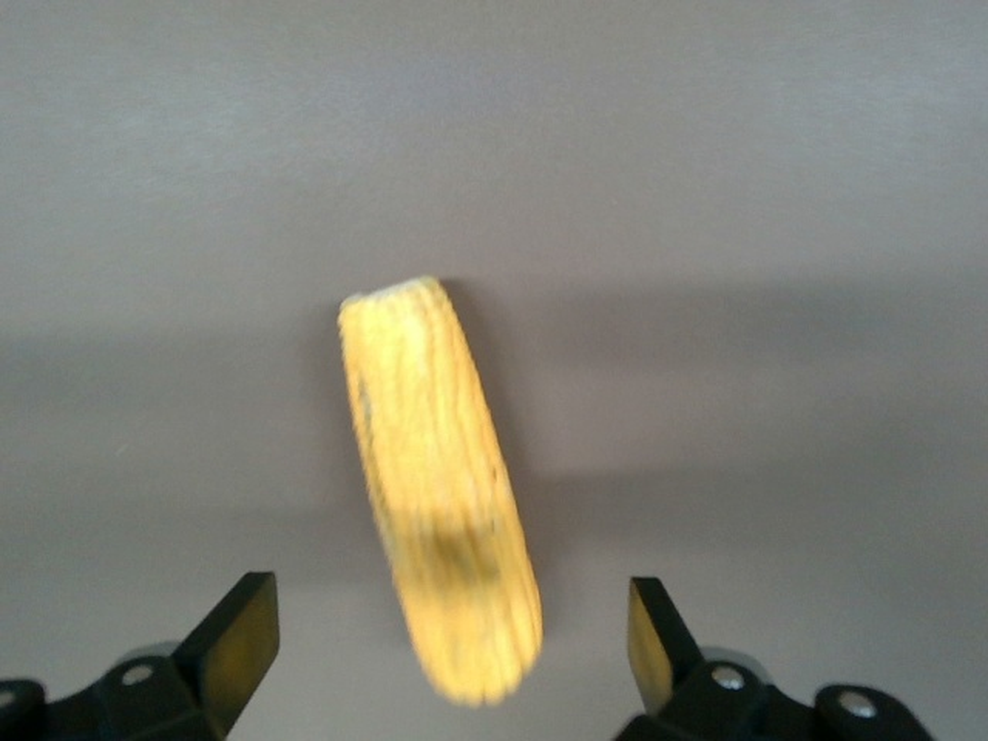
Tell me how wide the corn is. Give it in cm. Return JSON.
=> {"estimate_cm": 4.7}
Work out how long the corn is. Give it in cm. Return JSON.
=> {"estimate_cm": 15.3}
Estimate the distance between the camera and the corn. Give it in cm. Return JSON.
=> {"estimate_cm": 19.2}
